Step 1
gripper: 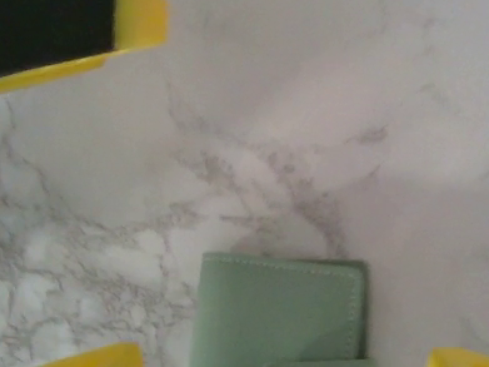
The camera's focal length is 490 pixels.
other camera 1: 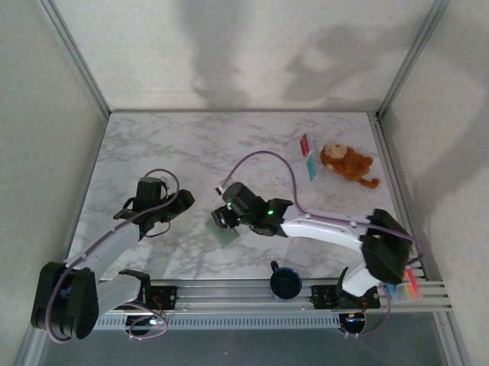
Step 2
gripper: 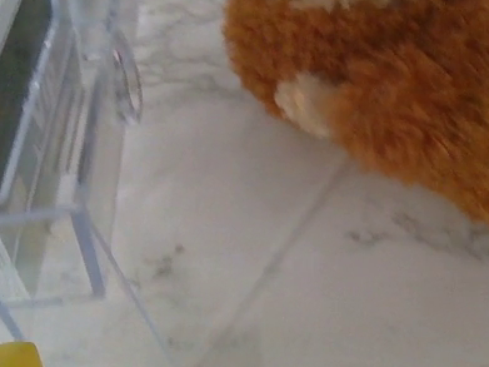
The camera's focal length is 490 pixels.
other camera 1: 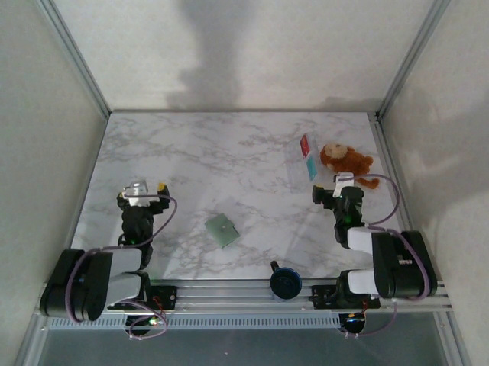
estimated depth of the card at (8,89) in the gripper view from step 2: 10.7 cm
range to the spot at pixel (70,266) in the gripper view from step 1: 25.5 cm
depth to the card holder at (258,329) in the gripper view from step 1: 20.4 cm
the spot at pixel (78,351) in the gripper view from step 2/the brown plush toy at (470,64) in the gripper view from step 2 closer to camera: the brown plush toy at (470,64) in the gripper view from step 2
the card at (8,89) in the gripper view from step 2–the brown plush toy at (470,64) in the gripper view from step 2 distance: 11.8 cm
